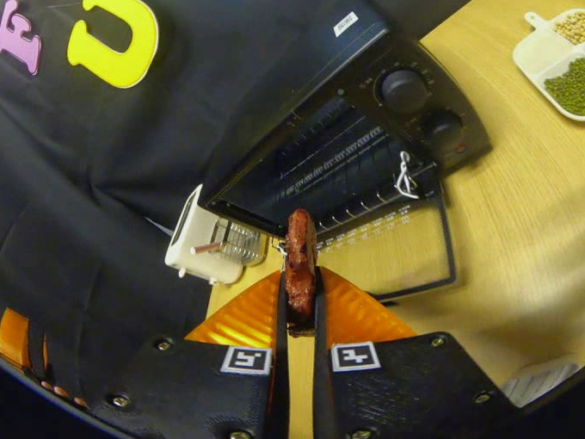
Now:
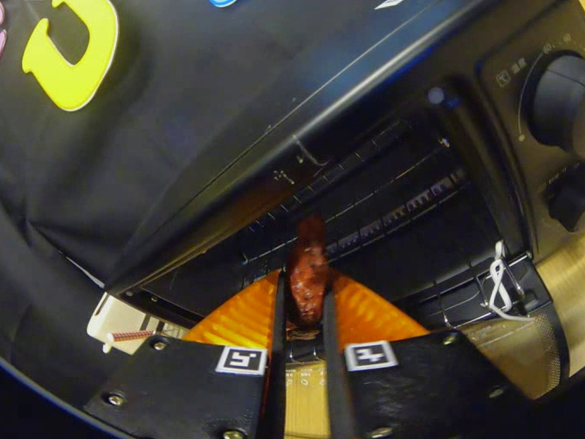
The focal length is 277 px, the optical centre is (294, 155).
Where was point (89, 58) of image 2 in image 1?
[136, 45]
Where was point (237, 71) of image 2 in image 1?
[261, 41]
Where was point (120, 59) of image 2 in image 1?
[163, 43]
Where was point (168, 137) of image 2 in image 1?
[214, 94]
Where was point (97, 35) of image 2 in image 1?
[138, 27]
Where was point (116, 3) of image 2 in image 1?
[146, 0]
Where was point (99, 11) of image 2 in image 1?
[133, 8]
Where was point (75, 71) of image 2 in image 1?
[125, 57]
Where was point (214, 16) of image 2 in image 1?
[233, 2]
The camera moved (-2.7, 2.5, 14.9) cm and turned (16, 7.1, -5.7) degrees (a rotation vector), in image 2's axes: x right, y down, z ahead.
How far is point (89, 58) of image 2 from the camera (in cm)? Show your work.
In image 1: (136, 45)
Lens distortion: too large to triangulate
Depth by eye ≈ 37.6 cm
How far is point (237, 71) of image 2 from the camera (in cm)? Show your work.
In image 1: (261, 41)
Lens distortion: too large to triangulate
Depth by eye ≈ 38.3 cm
